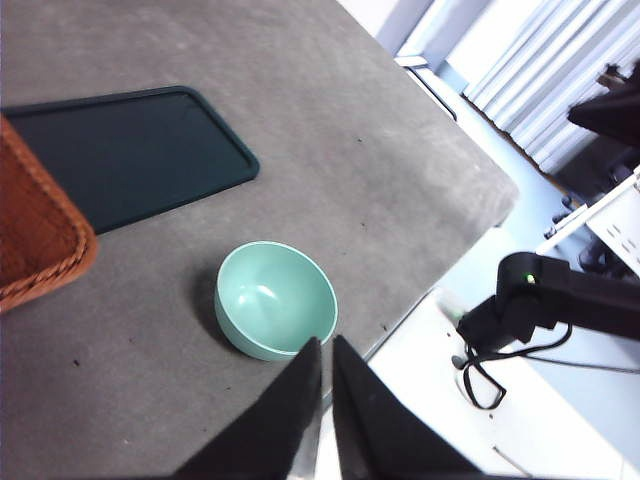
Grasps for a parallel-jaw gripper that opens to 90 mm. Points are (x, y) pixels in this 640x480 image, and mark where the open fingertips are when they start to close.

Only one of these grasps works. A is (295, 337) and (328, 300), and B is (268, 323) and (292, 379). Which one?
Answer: B

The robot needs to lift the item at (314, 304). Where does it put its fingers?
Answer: [[267, 305], [339, 328]]

